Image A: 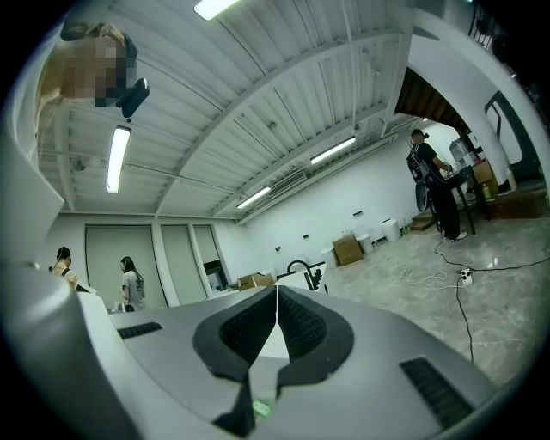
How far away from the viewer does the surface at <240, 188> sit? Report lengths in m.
3.44 m
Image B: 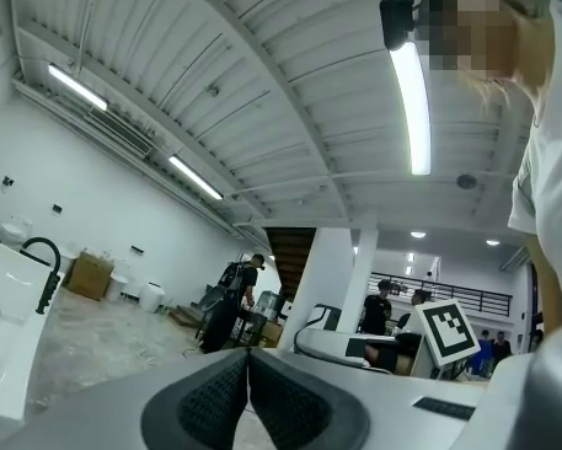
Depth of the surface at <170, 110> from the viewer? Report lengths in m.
2.20 m
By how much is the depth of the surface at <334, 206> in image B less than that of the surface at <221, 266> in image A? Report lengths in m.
0.68 m
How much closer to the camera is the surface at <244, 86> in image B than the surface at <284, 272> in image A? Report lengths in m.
2.74 m
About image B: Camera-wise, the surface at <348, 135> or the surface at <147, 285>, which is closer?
The surface at <348, 135>
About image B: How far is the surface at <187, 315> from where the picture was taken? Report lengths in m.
3.44 m
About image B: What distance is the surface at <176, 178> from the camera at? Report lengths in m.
3.92 m
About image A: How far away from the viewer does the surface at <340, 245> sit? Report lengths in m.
2.97 m
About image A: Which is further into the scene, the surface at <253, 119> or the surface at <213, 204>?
The surface at <213, 204>
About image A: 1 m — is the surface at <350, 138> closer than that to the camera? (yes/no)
No
